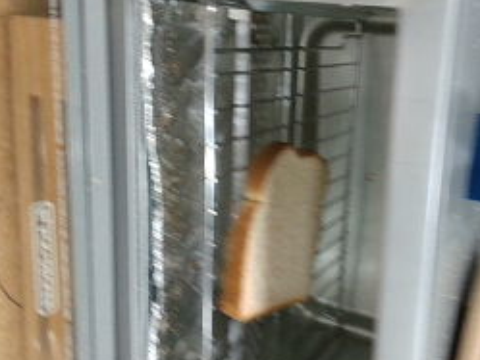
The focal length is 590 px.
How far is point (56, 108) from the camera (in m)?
0.300
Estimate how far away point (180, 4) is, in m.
0.361
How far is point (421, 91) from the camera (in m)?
0.268
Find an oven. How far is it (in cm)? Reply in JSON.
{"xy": [446, 54], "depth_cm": 26.4}
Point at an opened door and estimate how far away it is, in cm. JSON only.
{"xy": [80, 151], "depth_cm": 31.3}
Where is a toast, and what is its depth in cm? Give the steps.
Pixel: (272, 231)
Edges: (263, 317), (286, 143)
Size in pixels = sqrt((286 - 263)^2 + (317 - 143)^2) = 176 px
Physical size: about 10.5 cm
Depth = focal length * physical size / size in pixels = 590 * 10.5 / 176 = 35.2 cm
